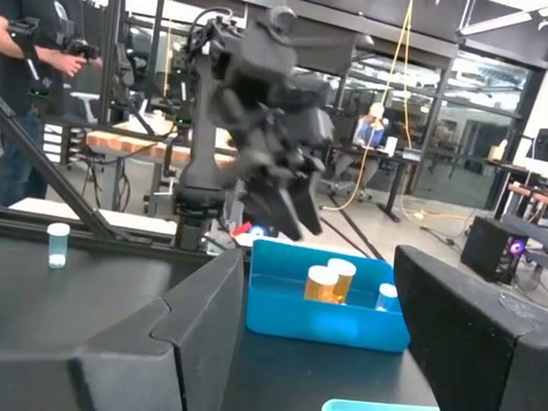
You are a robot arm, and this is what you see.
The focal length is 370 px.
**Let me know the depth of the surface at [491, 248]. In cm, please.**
It's roughly 320.6 cm from the lens.

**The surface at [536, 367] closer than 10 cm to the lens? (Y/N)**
Y

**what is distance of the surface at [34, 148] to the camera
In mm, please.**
604 mm from the camera.

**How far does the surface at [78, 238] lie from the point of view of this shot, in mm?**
Around 645 mm.

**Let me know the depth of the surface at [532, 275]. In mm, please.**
Roughly 3375 mm from the viewpoint.

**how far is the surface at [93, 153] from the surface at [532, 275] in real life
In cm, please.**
Estimated: 379.0 cm.

